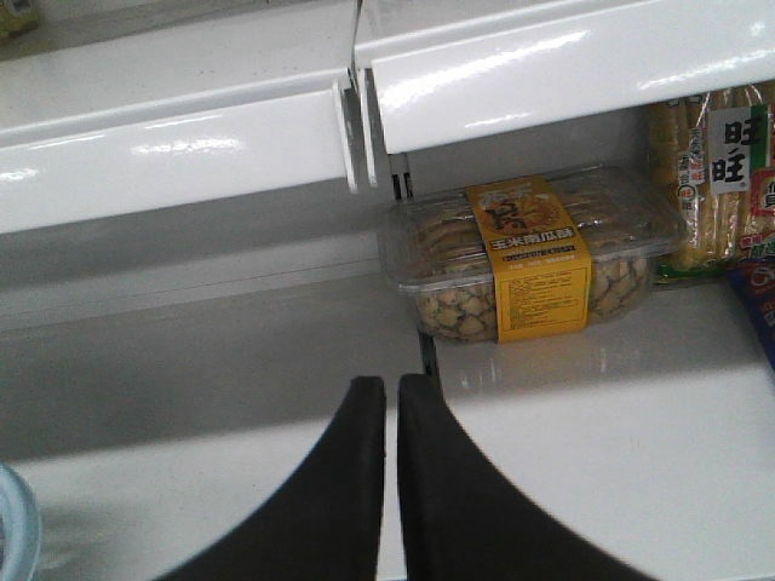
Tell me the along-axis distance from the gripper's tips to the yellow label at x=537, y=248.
Close to 13.2in.
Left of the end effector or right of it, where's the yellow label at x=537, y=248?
For the yellow label at x=537, y=248, it's right.
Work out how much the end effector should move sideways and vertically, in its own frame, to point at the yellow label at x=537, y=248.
The gripper should go 4.7in to the right and 3.1in down.
